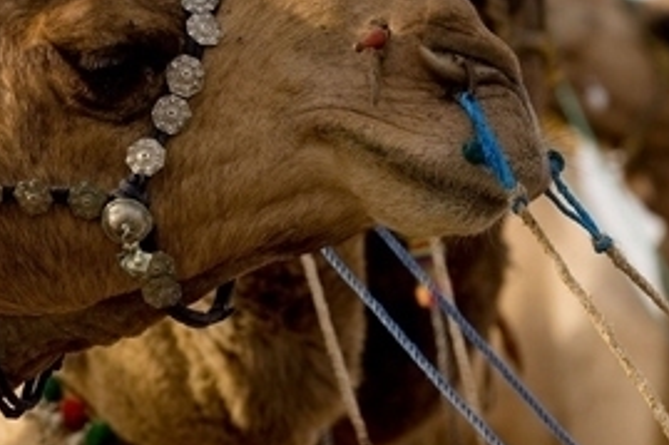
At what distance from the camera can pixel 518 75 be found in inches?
120

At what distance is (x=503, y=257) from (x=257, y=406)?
131 cm

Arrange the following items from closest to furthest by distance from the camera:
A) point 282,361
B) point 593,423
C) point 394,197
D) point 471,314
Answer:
point 394,197 → point 282,361 → point 471,314 → point 593,423

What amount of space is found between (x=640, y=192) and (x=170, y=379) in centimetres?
475

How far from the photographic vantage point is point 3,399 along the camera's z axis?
3110mm

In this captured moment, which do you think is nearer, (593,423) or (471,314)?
(471,314)

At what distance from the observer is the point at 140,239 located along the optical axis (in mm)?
2968

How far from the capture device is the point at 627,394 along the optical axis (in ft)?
26.8

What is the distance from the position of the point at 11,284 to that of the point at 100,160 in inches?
7.0

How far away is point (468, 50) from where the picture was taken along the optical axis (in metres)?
2.95

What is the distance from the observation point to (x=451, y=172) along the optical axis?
2.89 m

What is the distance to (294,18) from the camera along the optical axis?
299 centimetres

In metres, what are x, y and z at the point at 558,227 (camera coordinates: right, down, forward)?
(0.69, 0.01, 8.20)

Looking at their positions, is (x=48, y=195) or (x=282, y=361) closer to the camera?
(x=48, y=195)

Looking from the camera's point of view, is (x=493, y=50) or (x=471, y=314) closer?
(x=493, y=50)

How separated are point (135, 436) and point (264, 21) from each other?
1.40 metres

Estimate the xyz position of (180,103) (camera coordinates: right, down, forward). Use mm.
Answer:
(-172, -133, 2967)

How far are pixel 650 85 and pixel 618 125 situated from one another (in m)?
0.17

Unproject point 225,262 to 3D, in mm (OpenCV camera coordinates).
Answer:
(-125, 46, 3039)

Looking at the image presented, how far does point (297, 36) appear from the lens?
9.76 feet

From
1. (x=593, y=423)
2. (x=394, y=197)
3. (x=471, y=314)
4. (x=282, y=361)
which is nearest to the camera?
(x=394, y=197)

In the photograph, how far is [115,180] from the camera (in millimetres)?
2982

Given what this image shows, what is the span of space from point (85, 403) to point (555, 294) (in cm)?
404
